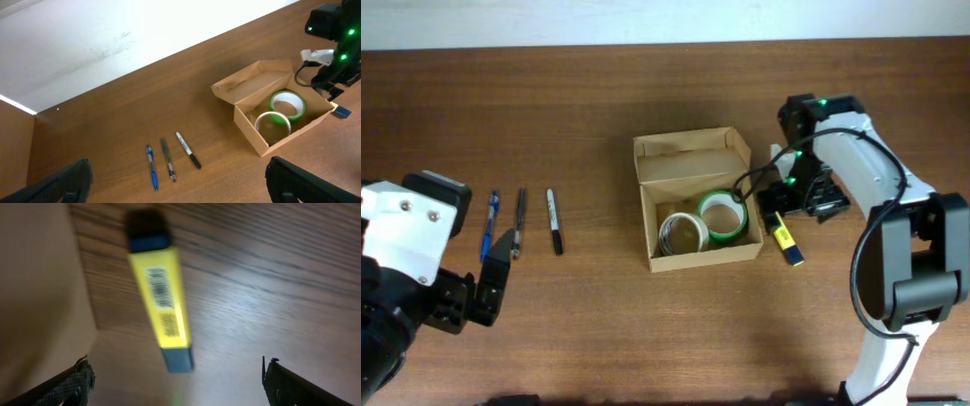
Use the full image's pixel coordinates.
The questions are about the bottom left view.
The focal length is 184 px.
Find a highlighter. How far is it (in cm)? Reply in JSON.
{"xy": [161, 310], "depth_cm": 11.7}
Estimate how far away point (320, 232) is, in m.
0.097
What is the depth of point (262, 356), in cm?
16.6
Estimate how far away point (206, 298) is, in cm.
12.8
